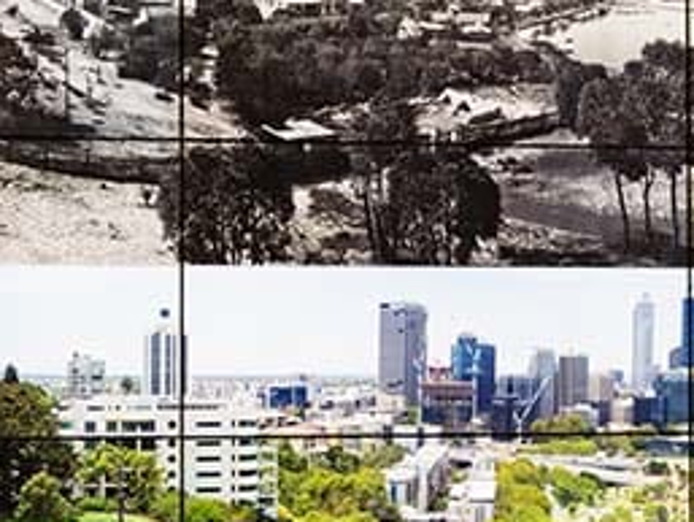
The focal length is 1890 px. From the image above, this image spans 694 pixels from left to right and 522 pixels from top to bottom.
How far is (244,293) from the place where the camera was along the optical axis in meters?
3.99

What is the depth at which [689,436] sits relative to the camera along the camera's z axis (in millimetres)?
4037

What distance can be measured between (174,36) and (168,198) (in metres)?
0.34

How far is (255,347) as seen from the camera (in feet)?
13.1

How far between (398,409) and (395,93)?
674 mm

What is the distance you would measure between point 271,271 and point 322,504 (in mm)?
500

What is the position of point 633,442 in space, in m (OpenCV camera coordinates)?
(0.62, 0.39, 4.04)

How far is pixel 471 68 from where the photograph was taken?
408cm

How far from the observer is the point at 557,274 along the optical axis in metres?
4.06

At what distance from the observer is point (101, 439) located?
397 cm

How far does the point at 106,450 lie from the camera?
397 centimetres

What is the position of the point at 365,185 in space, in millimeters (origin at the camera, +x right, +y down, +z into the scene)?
(41, -160, 4040)

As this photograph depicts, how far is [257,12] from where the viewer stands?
13.3ft

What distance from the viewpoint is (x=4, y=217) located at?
156 inches

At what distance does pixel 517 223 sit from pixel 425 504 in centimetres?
63

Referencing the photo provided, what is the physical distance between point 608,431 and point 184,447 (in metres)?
0.90

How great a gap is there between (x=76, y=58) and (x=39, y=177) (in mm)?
257

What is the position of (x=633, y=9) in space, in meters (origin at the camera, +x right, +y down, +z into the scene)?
(0.62, -0.55, 4.07)
